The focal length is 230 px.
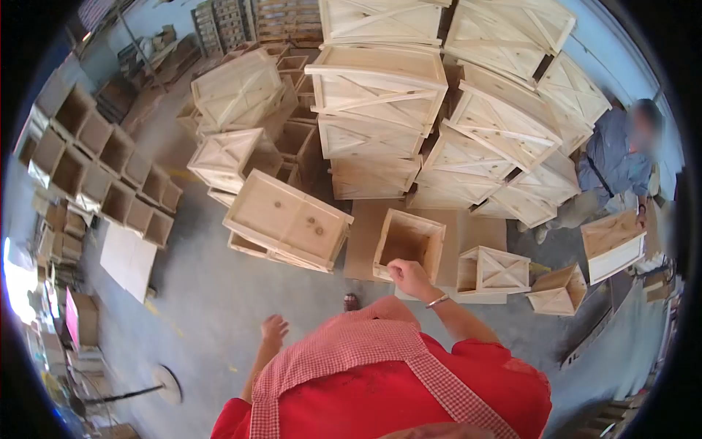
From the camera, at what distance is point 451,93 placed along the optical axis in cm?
74.3

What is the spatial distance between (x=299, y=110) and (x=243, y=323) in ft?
4.95

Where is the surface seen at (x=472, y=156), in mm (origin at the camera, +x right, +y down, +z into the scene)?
(523, -277, 801)

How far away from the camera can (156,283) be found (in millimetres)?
1194

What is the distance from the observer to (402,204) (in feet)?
4.57

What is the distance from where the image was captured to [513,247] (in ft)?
4.28

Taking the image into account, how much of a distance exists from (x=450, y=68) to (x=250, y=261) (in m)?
1.53

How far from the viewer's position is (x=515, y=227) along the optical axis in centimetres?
133.9

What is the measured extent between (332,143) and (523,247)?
1536 mm

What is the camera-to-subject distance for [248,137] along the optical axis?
2.896ft

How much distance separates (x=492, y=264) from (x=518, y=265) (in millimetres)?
221

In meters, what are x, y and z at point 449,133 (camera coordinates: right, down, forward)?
(0.378, -0.332, 0.726)

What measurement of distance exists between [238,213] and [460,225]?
121.3cm

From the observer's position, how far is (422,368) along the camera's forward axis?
20.8 centimetres

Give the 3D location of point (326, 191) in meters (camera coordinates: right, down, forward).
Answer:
(-0.142, -0.224, 1.582)

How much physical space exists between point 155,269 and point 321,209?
1497 mm

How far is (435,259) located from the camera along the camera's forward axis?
850 mm

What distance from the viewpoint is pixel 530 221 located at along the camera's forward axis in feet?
3.44
